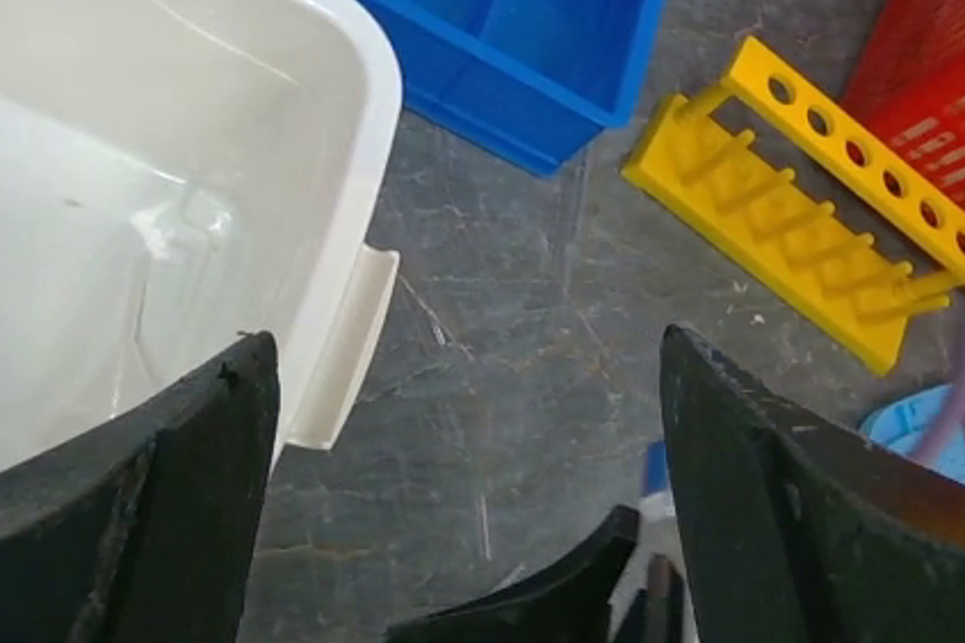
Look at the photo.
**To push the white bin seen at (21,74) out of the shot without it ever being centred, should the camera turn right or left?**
right

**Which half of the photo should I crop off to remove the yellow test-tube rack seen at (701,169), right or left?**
right

